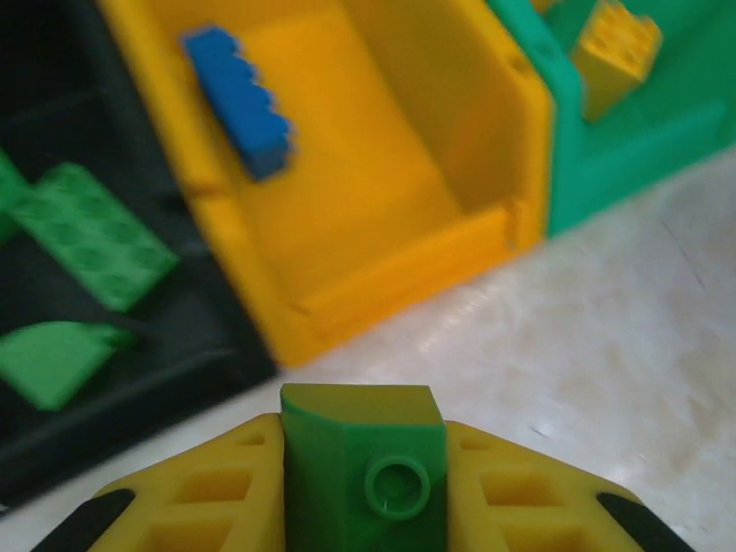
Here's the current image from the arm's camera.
Q1. If the yellow brick near (619, 43) were pulled directly toward the blue brick near (242, 102), would it move to the right or left in the image?
Options: left | right
A1. left

Q2. Which way would a fan aimed from the blue brick near (242, 102) at the yellow brick near (619, 43) push the air, left or right as seen by the camera?
Options: left | right
A2. right

Q3. Would turning the camera left swing it toward or away from the green brick near (77, 221)?
Options: away from | toward
A3. toward

